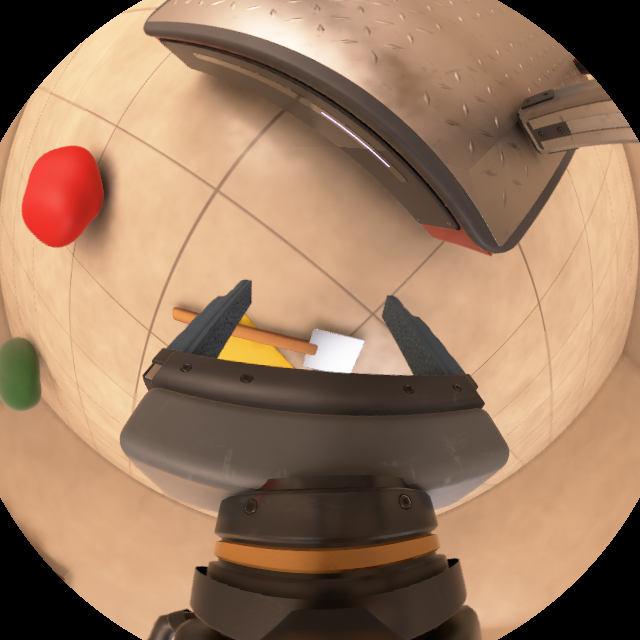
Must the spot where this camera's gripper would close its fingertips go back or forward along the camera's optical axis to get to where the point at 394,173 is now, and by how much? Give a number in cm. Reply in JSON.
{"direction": "back", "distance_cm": 3.3}

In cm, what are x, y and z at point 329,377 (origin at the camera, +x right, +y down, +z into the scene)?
(0.3, 2.1, 7.7)

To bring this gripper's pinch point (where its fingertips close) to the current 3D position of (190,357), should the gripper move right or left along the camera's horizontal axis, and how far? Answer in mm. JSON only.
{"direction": "left", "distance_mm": 49}

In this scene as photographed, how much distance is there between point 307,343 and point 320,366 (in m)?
0.060

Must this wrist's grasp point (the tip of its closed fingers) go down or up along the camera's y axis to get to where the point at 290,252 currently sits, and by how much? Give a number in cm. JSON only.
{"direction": "up", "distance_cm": 8.9}

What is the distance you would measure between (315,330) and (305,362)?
7.4 centimetres

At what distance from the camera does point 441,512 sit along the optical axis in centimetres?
147.9

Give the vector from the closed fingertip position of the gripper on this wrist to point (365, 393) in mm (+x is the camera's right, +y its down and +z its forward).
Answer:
(16, 45, -136)

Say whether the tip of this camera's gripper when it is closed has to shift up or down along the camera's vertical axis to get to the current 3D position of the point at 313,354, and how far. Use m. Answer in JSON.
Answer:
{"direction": "down", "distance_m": 0.085}

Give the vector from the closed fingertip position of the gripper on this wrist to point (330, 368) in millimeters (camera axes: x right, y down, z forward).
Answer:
(22, 117, 223)

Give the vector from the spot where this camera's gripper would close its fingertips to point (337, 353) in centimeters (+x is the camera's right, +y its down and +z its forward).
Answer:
(3.4, 8.4, 20.7)

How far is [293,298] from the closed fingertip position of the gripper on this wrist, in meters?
0.179

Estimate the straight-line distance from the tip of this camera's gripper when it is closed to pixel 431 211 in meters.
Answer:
0.148

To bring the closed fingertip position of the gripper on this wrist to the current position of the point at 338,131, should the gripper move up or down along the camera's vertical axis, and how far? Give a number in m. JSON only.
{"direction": "up", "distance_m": 0.172}

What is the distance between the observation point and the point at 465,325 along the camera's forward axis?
0.410 meters

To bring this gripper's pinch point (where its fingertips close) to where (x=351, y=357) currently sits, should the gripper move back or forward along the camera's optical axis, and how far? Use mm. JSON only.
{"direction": "forward", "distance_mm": 212}

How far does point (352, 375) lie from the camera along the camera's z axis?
3.12 inches

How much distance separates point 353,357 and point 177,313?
356 mm

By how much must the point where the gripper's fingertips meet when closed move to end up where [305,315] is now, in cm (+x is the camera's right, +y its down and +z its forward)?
(-2.5, 1.2, 18.7)

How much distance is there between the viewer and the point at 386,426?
2.29 inches
